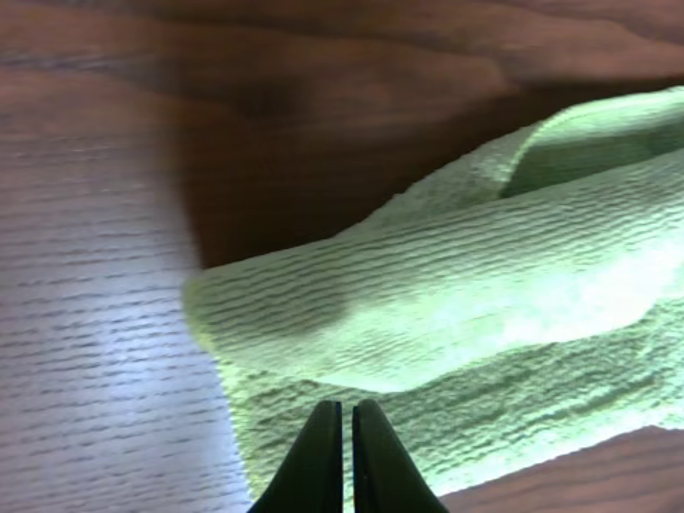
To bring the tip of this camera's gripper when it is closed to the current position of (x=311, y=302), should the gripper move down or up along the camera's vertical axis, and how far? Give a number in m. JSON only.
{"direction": "up", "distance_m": 0.023}

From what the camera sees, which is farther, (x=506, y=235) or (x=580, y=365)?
(x=580, y=365)

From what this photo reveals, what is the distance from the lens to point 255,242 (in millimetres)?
135

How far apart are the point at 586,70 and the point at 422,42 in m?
0.056

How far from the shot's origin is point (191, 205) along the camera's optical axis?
12.8cm

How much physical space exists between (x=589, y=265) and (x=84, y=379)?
147mm

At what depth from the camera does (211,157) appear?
0.414ft

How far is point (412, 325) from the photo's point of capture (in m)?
0.121

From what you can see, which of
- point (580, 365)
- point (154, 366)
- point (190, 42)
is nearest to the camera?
point (190, 42)

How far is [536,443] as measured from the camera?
0.520 feet

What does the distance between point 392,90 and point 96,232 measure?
9.1 cm

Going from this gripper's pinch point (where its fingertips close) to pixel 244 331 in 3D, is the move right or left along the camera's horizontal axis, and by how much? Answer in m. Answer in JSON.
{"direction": "left", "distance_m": 0.021}

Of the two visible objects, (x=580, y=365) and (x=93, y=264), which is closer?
(x=93, y=264)

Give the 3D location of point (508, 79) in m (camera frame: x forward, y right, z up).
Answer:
(0.140, 0.050, 0.054)

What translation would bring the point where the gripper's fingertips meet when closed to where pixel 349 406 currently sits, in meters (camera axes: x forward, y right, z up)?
(0.044, 0.004, -0.011)

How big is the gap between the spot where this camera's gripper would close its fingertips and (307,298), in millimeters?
29

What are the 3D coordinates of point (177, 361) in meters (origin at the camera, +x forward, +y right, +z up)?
(0.139, -0.050, -0.032)

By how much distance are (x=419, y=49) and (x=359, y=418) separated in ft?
0.336

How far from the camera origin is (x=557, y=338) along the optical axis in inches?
5.83

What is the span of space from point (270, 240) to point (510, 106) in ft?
0.276

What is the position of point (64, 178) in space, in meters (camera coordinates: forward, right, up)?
(0.119, -0.072, 0.020)

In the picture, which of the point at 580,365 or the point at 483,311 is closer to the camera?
the point at 483,311

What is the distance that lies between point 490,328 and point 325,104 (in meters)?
0.079

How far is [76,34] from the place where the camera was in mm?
112

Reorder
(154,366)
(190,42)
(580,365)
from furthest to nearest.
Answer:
(580,365) → (154,366) → (190,42)

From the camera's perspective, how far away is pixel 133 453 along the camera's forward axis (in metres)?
0.144

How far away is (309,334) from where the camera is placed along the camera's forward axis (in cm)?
11.1
